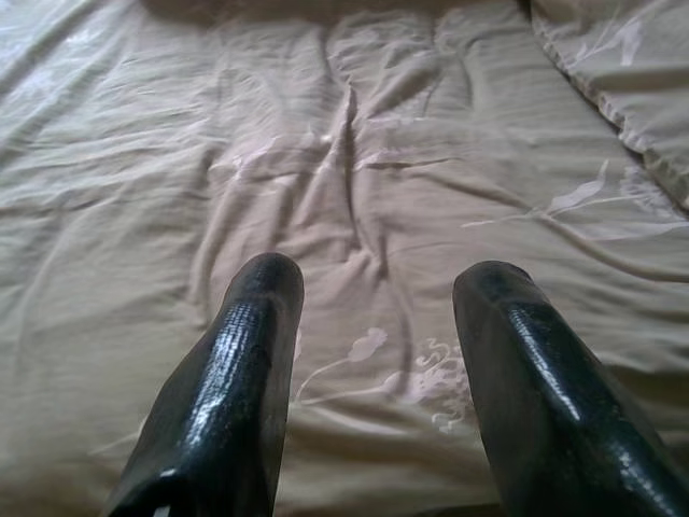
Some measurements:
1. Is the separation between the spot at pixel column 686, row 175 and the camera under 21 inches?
Yes
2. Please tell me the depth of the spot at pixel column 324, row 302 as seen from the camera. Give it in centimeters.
I'd estimate 32.3 centimeters.
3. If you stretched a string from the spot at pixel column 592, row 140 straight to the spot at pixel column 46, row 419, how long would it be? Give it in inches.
Just about 19.2 inches.
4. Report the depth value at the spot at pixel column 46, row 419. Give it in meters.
Roughly 0.291 meters from the viewpoint.
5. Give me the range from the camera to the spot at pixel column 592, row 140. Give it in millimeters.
The depth is 392 millimeters.
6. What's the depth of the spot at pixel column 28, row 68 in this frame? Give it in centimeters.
57.3 centimeters, roughly.
